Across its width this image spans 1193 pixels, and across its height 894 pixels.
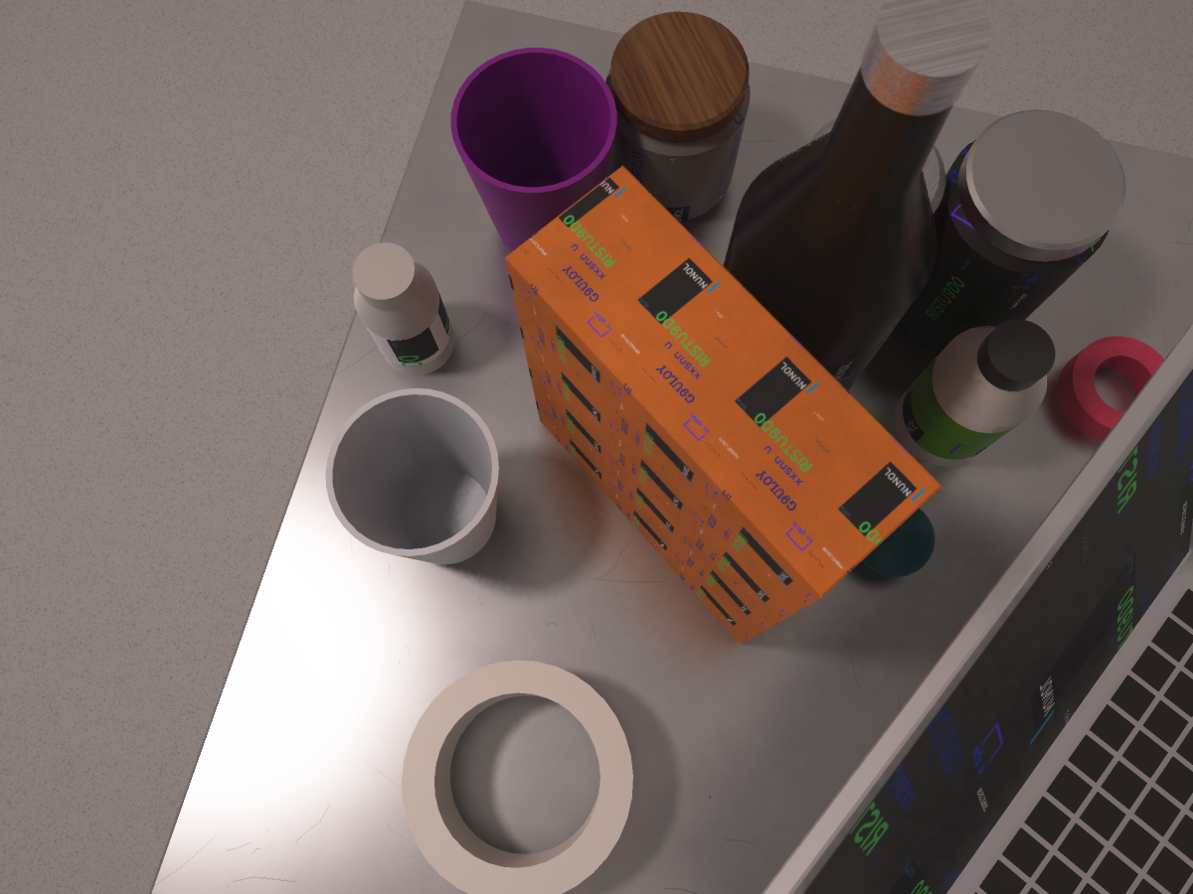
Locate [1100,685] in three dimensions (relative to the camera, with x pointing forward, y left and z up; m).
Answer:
(0.495, -0.253, -0.120)

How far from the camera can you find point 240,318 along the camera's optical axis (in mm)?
1415

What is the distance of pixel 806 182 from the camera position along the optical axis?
0.330 meters

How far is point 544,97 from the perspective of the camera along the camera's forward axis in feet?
1.710

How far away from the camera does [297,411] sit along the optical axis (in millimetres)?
1377

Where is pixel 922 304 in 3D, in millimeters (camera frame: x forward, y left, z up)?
(520, -171, 75)

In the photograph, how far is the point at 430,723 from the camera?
458mm

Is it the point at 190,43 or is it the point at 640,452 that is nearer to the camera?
the point at 640,452

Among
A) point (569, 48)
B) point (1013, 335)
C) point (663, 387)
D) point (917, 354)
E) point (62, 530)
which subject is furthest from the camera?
point (62, 530)

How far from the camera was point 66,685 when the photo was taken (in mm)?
1279

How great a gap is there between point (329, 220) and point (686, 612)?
1119mm

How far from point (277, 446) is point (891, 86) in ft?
3.995

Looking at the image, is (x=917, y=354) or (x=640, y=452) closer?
(x=640, y=452)

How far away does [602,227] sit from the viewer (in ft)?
1.169

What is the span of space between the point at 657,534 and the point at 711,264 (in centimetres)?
17.6

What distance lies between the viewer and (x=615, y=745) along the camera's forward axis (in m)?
0.455

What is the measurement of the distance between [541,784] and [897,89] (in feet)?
1.208
